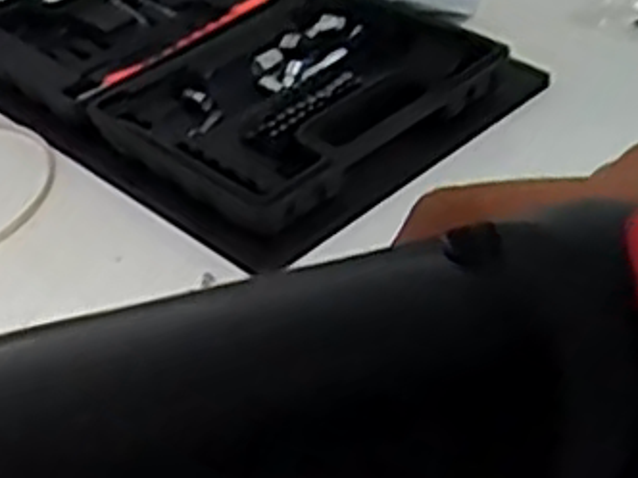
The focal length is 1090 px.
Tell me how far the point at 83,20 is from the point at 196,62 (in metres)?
0.122

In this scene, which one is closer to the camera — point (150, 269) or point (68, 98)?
point (150, 269)

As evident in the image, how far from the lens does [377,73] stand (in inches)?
25.19

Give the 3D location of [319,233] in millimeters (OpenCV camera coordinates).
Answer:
(1, -3, 593)

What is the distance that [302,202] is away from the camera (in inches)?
22.71

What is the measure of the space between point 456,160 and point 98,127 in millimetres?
215

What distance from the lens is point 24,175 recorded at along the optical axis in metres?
0.672

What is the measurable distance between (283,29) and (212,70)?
0.190 feet

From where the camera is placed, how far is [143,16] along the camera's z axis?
776 mm

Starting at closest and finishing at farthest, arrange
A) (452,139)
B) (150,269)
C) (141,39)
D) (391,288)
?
(391,288)
(150,269)
(452,139)
(141,39)

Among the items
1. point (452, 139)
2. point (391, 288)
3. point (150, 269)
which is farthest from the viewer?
point (452, 139)

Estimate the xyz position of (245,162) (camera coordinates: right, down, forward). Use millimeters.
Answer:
(-42, -43, 613)

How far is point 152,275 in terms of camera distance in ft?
1.929

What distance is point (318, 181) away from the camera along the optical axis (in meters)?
0.577

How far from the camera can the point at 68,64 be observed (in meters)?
0.725

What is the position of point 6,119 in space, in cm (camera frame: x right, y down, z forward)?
(-20.7, -7.9, 72.5)

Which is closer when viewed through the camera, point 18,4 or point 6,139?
point 6,139

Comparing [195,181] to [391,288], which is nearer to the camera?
[391,288]

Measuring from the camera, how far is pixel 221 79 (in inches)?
27.13

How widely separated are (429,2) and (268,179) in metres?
0.232

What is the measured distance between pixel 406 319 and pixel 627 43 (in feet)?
2.163

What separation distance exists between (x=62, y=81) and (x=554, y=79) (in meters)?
0.312

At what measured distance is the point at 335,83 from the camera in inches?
25.56
